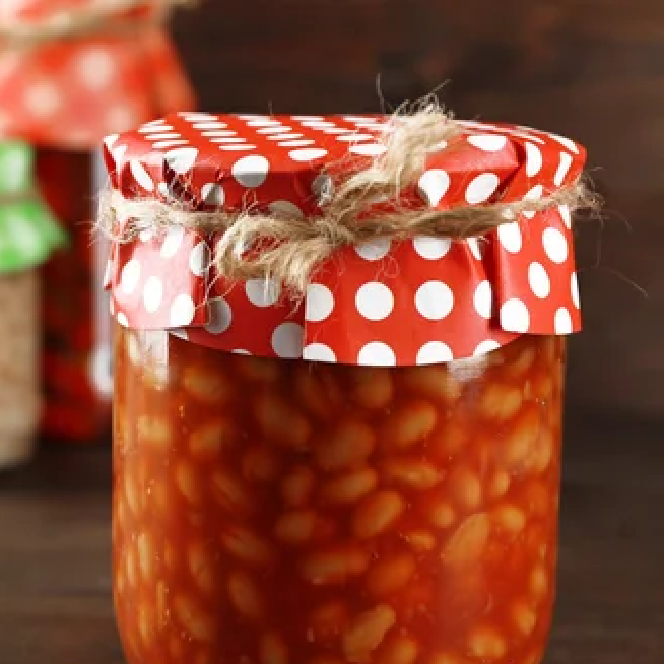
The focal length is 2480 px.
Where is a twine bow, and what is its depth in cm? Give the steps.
Position in the image: (340, 210)
Endpoints: (116, 238), (583, 181)
Apparent size = sqrt((583 - 116)^2 + (238 - 181)^2) = 470 px
Physical size: about 8.2 cm
Depth = focal length * physical size / apparent size = 2480 * 8.2 / 470 = 43.3 cm
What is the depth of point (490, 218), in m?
0.438
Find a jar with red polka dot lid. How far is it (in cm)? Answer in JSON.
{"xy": [338, 423], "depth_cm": 44.6}
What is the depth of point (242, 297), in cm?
44.3
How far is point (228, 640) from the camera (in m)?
0.464
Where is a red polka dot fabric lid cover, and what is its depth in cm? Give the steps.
Position in the image: (358, 277)
Endpoints: (118, 244), (573, 260)
Apparent size = sqrt((573 - 118)^2 + (260 - 244)^2) = 455 px
Physical size: about 8.1 cm
Depth = focal length * physical size / apparent size = 2480 * 8.1 / 455 = 44.1 cm
